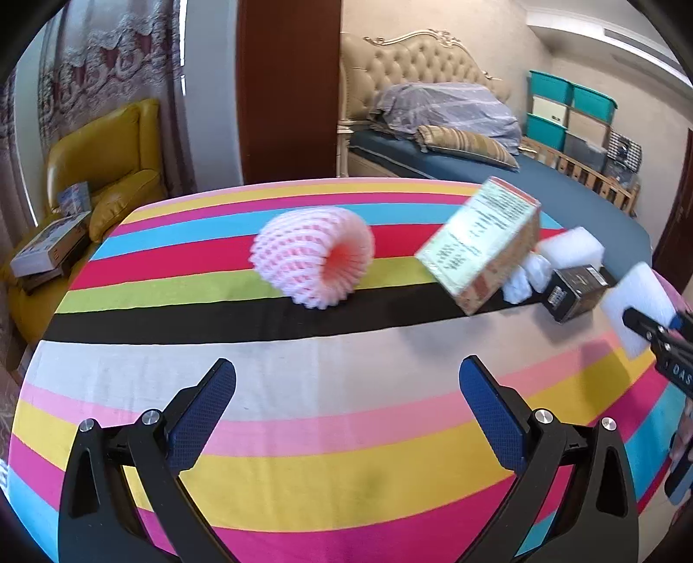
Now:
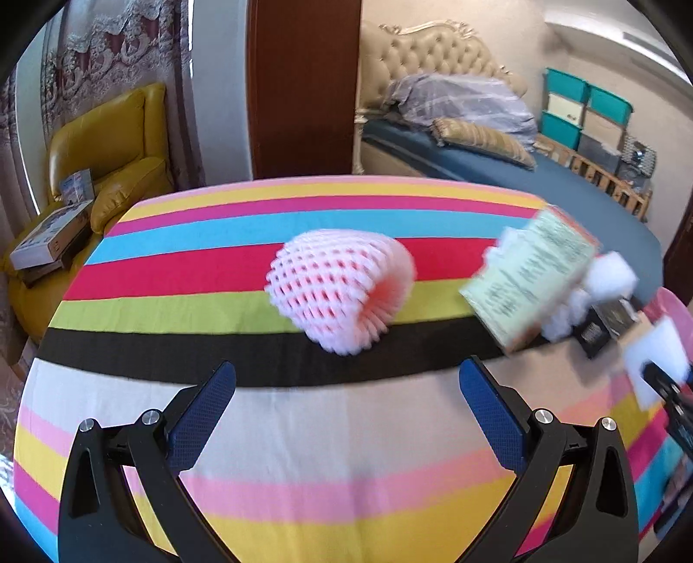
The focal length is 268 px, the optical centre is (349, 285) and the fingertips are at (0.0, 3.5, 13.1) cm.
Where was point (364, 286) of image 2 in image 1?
[324, 243]
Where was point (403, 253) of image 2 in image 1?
[360, 221]
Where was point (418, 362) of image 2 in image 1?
[383, 320]
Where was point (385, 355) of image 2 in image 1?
[353, 313]
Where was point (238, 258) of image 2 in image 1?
[228, 246]
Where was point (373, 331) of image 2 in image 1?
[340, 290]
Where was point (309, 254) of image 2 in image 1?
[282, 225]
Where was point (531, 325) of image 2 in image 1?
[478, 276]
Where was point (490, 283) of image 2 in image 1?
[440, 245]
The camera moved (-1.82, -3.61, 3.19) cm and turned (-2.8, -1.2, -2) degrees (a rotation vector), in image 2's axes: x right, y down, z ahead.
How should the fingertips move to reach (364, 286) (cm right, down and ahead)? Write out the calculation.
Match in image 1: (324, 243)
Lens distortion: small
Without the rotation = (324, 243) rotated by (2.8, 1.2, 2) degrees = (331, 229)
Parallax in y = 229 − 286 = -57 px
Pixels from centre = 229 − 285 = -56 px
Depth = (focal length × move down − pixels from centre × move ahead) ÷ parallax = (268 × (-3.61) − (-56) × 3.19) ÷ (-57) = (-967.48 − (-178.64)) ÷ (-57) = -788.84 ÷ (-57) = 13.8 cm
Right of the camera = (x − centre x) × depth ÷ focal length = (364 − 349) × 13.8 ÷ 268 = 0.8 cm
Down from the camera = (y − centre y) × depth ÷ focal length = (286 − 285) × 13.8 ÷ 268 = 0.1 cm
From the fingertips = (right, down, depth) − fingertips = (0.8, 0.1, 13.8) − (0.0, 3.5, 13.1) = (0.8, -3.4, 0.7) cm
Between the fingers? no
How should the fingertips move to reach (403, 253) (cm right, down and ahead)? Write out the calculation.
Match in image 1: (360, 221)
Lens distortion: small
Without the rotation = (360, 221) rotated by (2.8, 1.2, 2) degrees = (368, 207)
Parallax in y = 207 − 253 = -46 px
Pixels from centre = 207 − 285 = -78 px
Depth = (focal length × move down − pixels from centre × move ahead) ÷ parallax = (268 × (-3.61) − (-78) × 3.19) ÷ (-46) = (-967.48 − (-248.82)) ÷ (-46) = -718.66 ÷ (-46) = 15.6 cm
Right of the camera = (x − centre x) × depth ÷ focal length = (403 − 349) × 15.6 ÷ 268 = 3.1 cm
Down from the camera = (y − centre y) × depth ÷ focal length = (253 − 285) × 15.6 ÷ 268 = -1.9 cm
From the fingertips = (right, down, depth) − fingertips = (3.1, -1.9, 15.6) − (0.0, 3.5, 13.1) = (3.1, -5.4, 2.5) cm
Between the fingers? no
